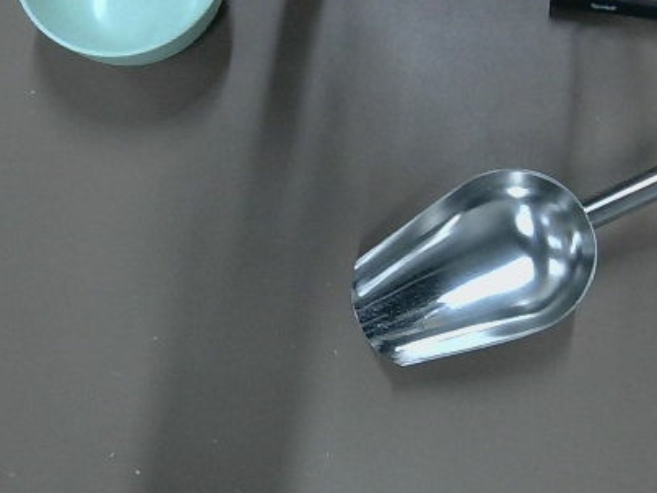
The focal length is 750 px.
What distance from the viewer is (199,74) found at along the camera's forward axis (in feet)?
1.67

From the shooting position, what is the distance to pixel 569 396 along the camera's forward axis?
0.46 metres

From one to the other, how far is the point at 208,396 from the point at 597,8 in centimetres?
35.5

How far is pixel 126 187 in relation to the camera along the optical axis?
0.50m

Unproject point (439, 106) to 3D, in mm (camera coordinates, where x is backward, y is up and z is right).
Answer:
(-494, 91, 73)

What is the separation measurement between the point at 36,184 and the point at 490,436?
335 mm

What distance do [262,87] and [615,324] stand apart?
0.896 feet

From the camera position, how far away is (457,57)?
1.638ft

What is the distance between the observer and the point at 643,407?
1.479 ft

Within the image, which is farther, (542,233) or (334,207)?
(334,207)

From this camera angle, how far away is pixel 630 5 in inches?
19.21

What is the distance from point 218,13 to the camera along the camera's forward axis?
51.6cm

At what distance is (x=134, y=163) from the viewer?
1.643 ft

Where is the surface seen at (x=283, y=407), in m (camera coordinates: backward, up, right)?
(-0.465, -0.100, -0.028)

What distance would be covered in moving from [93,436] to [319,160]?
0.743ft

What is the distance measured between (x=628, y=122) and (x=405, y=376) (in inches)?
8.55

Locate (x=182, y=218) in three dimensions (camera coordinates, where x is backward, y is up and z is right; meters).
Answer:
(-0.492, 0.018, -0.095)

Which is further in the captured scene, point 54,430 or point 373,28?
point 373,28

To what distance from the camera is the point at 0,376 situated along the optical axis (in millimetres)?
481

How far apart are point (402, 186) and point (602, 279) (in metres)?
0.14

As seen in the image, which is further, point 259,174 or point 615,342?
point 259,174
